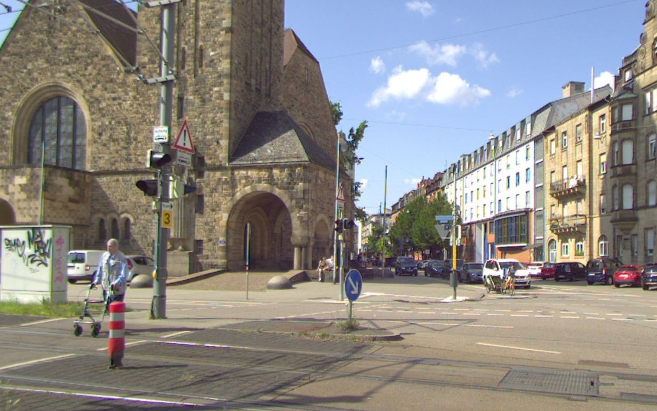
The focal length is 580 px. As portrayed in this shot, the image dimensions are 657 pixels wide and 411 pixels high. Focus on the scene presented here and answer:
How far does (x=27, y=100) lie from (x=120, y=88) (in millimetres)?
8189

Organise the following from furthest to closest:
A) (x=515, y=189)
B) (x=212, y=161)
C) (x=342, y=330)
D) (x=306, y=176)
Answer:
(x=515, y=189)
(x=212, y=161)
(x=306, y=176)
(x=342, y=330)

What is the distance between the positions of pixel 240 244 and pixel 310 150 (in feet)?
24.4

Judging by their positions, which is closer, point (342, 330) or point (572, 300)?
point (342, 330)

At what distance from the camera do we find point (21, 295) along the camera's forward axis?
654 inches

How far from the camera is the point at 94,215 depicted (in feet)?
133

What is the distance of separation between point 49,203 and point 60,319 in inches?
1083

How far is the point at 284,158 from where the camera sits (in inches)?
1373

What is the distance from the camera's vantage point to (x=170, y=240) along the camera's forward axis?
123ft

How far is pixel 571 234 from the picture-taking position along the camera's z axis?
55.9 metres

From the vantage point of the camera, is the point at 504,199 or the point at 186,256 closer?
the point at 186,256

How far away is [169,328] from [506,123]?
73383mm

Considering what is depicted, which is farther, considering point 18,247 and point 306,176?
point 306,176

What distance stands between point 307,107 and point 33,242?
1459 inches

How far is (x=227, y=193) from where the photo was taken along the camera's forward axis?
36.4 m

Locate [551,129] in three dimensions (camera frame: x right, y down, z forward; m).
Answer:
(24.69, -8.15, 62.44)

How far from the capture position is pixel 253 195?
3829 cm

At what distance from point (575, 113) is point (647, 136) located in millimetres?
12162

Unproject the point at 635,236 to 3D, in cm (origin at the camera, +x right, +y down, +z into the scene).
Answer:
(2500, 241, 4493)

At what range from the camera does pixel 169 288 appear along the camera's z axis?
27.1m

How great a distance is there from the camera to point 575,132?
5613 cm

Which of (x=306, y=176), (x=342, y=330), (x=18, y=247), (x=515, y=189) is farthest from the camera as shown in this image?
(x=515, y=189)

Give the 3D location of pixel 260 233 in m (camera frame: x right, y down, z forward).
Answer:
(-4.64, 1.90, 40.87)
